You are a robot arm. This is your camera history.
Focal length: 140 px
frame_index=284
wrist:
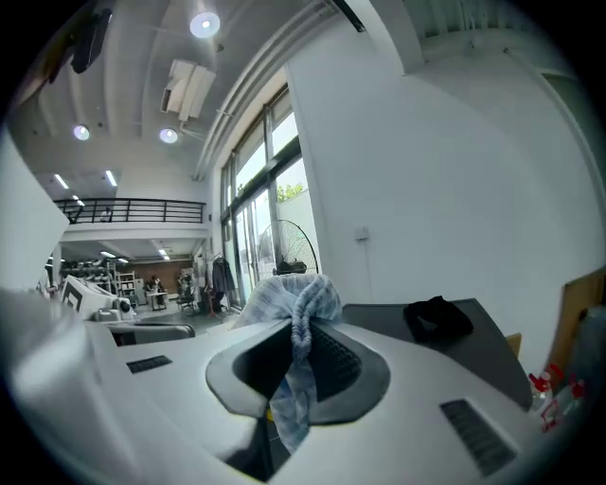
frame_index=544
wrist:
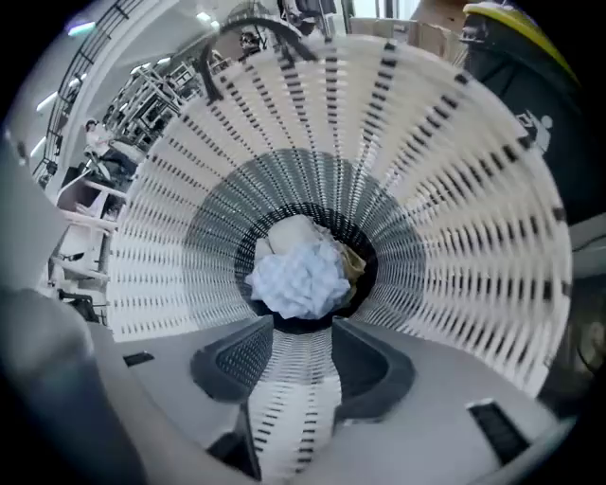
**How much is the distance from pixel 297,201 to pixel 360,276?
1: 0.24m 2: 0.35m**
1

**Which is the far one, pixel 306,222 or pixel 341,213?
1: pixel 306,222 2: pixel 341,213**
1

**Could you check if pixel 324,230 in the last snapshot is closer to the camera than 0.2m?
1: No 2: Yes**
1

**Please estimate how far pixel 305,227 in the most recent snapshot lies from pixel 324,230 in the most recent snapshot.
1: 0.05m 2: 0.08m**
1

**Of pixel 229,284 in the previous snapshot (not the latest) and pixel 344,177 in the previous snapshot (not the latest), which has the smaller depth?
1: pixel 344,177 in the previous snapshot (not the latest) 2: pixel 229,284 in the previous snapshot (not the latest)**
1

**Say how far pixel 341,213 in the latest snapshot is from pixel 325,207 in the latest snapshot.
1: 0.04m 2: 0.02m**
1

